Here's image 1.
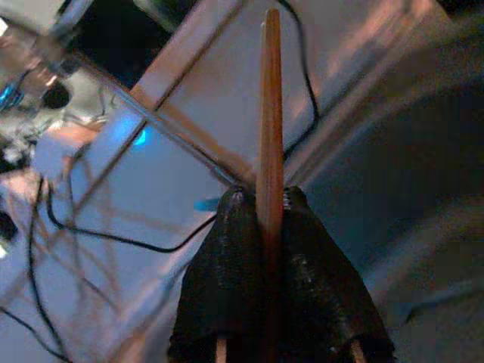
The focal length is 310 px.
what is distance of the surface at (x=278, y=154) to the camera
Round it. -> 8 centimeters
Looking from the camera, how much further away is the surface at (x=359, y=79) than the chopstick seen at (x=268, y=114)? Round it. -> 35 centimeters
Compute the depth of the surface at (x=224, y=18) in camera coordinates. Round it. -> 38 centimeters
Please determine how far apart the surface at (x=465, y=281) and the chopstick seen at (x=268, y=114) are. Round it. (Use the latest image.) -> 35 centimeters
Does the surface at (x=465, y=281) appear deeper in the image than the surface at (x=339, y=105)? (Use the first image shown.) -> No
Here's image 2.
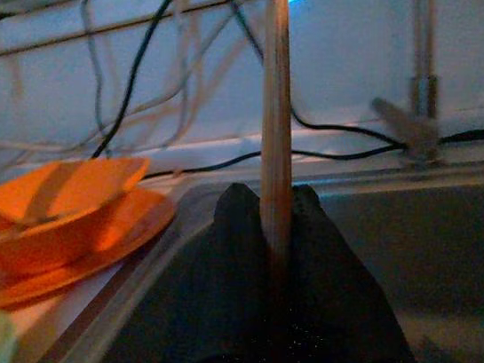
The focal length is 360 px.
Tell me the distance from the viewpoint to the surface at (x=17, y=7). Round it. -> 41 centimeters
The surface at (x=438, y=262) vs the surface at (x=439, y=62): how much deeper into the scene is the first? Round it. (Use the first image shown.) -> 5 centimeters
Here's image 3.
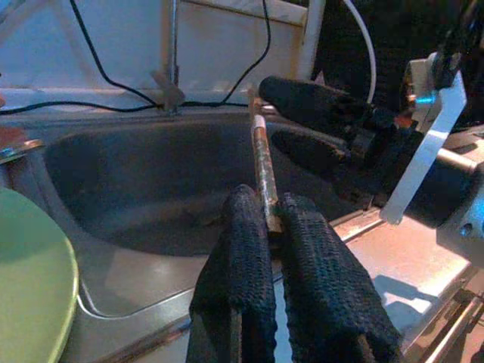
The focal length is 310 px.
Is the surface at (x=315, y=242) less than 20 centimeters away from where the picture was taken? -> Yes
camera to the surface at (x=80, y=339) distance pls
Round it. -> 15 centimeters
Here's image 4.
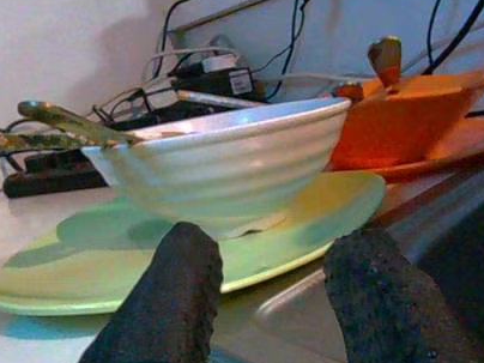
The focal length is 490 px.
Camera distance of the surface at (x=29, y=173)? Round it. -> 66 centimeters
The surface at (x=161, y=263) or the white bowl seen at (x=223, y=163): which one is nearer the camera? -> The surface at (x=161, y=263)
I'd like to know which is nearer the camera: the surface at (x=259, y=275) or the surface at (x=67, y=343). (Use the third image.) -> The surface at (x=259, y=275)
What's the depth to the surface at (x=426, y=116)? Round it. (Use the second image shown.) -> 34 centimeters
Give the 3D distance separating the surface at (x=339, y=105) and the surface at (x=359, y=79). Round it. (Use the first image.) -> 5 centimeters
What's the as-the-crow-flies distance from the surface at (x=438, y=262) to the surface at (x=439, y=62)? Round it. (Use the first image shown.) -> 22 centimeters
